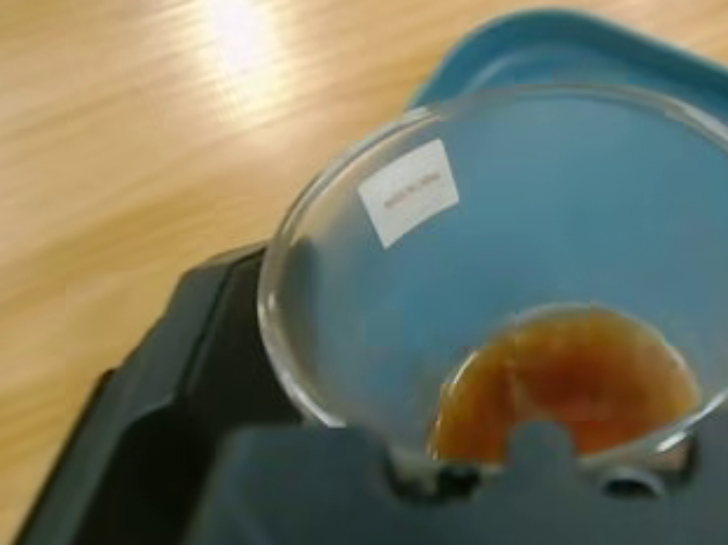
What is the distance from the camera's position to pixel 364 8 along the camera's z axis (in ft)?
0.786

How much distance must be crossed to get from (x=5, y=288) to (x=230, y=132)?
8.1 cm

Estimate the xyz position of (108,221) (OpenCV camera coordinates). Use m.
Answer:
(-0.076, -0.016, 0.237)

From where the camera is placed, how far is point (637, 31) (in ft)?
0.647

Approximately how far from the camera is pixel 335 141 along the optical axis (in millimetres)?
223

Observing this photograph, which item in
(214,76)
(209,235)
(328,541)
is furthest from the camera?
(214,76)

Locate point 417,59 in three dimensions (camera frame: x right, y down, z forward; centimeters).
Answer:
(1.7, -6.8, 22.6)

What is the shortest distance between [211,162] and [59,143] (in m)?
0.054

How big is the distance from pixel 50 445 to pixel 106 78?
0.121m

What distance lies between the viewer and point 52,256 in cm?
23.9

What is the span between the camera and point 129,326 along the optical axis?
0.725ft

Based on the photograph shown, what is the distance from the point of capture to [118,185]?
0.791ft

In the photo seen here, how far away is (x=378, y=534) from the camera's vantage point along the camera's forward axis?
51 millimetres

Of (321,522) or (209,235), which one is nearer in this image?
(321,522)

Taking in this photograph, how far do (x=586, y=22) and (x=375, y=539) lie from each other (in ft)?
0.629

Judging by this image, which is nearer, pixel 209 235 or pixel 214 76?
pixel 209 235

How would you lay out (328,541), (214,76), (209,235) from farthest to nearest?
(214,76) → (209,235) → (328,541)

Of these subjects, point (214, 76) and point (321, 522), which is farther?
point (214, 76)

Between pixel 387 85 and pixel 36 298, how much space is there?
0.402 ft

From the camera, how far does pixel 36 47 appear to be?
275mm

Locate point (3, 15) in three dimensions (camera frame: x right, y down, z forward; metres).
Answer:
(-0.126, -0.093, 0.286)

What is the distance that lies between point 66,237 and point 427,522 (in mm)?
212

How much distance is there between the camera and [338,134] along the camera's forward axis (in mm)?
224
